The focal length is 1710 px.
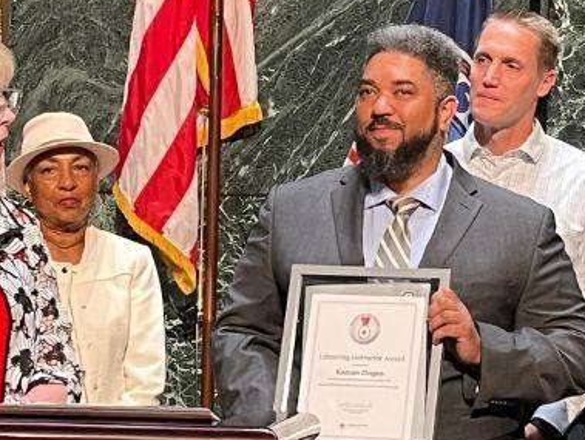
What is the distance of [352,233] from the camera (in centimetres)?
397

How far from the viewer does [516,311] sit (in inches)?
155

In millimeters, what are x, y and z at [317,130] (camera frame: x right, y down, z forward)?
(87, -317, 6052)

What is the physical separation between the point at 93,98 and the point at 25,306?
118 inches

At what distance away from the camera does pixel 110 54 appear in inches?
250

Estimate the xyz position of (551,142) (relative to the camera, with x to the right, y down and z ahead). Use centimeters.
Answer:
(76, -23, 501)

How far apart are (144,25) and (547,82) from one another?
1.55m

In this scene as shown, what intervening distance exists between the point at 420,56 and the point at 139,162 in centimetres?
204

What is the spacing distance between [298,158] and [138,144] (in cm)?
58

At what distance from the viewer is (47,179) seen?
4.92 m

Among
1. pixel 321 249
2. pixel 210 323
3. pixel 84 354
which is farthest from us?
pixel 210 323

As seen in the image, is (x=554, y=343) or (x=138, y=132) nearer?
(x=554, y=343)

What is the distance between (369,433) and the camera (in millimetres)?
3646

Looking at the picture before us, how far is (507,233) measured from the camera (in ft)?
12.9

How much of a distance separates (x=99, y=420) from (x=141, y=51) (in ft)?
11.3

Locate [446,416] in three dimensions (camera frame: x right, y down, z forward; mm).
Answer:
(344, 437, 3823)

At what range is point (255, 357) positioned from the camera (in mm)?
3898

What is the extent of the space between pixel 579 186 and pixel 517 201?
0.91m

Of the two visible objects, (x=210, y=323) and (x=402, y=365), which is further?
(x=210, y=323)

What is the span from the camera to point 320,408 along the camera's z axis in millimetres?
3689

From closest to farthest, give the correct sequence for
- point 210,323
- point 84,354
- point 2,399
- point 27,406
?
1. point 27,406
2. point 2,399
3. point 84,354
4. point 210,323

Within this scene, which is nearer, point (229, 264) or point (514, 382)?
point (514, 382)

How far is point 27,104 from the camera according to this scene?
6.40 meters
